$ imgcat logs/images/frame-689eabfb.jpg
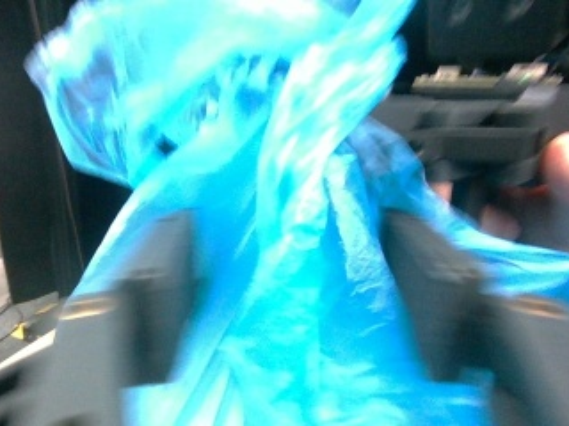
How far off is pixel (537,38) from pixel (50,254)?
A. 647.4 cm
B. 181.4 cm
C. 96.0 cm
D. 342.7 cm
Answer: B.
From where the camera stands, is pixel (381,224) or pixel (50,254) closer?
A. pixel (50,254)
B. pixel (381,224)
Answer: B.
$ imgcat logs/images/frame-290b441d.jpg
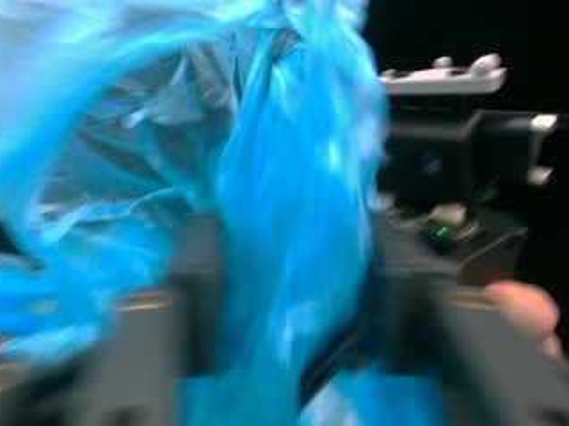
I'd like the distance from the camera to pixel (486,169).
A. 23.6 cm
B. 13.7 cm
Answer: B.
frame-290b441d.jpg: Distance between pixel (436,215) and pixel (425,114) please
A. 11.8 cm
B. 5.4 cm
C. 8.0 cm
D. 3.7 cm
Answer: D.
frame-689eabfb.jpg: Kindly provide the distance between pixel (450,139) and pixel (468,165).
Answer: 1.0 cm.
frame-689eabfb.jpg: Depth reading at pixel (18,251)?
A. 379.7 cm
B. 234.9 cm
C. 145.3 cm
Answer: C.
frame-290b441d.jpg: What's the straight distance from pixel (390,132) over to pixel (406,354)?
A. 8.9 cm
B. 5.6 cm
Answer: A.
